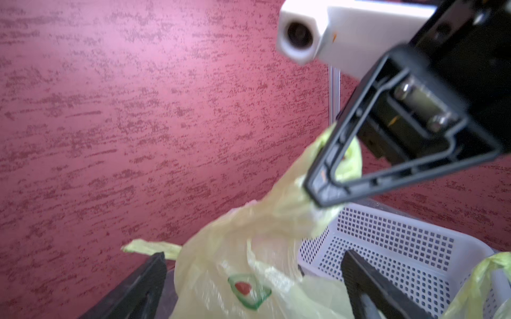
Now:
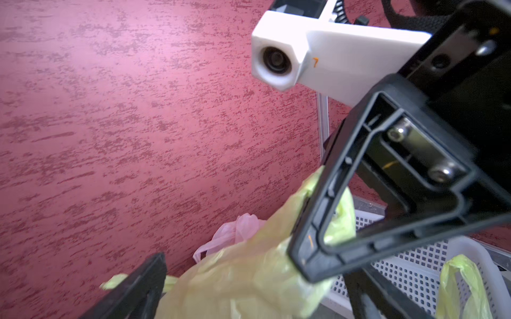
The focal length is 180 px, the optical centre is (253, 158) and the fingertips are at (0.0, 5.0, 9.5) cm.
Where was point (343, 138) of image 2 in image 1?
[355, 97]
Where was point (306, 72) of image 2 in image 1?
[325, 47]
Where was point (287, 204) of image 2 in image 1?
[304, 154]
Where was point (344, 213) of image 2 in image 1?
[352, 156]
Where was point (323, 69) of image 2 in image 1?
[340, 44]
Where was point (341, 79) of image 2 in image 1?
[356, 52]
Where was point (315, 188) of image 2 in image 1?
[328, 138]
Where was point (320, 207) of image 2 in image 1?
[332, 150]
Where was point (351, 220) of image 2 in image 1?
[358, 164]
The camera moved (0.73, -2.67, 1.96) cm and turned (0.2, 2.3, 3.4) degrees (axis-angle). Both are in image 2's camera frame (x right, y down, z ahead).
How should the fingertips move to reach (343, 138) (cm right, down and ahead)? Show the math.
Match in image 1: (355, 97)
Lens distortion: small
With the camera's turn undone = (355, 97) rotated by (-0.2, -2.3, -3.4) degrees = (342, 93)
Shift in y = 93 - 138 = -45 px
Pixels from centre = 93 - 158 = -65 px
Depth = (focal length × move down - pixels from centre × move ahead) / shift = (180 × (-2.67) - (-65) × 1.96) / (-45) = (-480.6 - (-127.4)) / (-45) = -353.2 / (-45) = 7.8 cm
Right of the camera = (x - centre x) × depth / focal length = (343 - 253) × 7.8 / 180 = 3.9 cm
Down from the camera = (y - centre y) × depth / focal length = (138 - 158) × 7.8 / 180 = -0.9 cm
Offset = (right, down, depth) - fingertips = (3.9, -0.9, 7.8) - (0.0, 5.0, 9.5) = (3.9, -5.9, -1.7) cm
Would closing now pinch that exact spot? no
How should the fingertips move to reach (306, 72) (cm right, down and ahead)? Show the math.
Match in image 1: (325, 47)
Lens distortion: small, but non-square pixels can throw off triangulation
Estimated depth ≈ 11.2 cm
Right of the camera ≈ 3.3 cm
Down from the camera ≈ -5.0 cm
Offset = (right, down, depth) - fingertips = (3.3, -5.0, 11.2) - (0.0, 5.0, 9.5) = (3.3, -10.0, 1.7) cm
Would closing now pinch that exact spot? no
